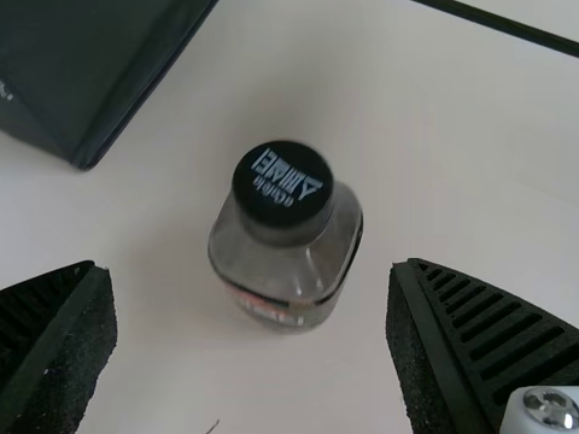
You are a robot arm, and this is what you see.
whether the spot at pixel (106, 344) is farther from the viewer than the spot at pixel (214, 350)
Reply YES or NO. NO
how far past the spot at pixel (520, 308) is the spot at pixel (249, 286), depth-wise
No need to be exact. 110 millimetres
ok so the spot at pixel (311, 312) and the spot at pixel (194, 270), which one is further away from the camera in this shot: the spot at pixel (194, 270)
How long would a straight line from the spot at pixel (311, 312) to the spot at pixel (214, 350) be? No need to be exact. 104 millimetres
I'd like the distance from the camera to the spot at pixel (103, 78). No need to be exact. 338 millimetres
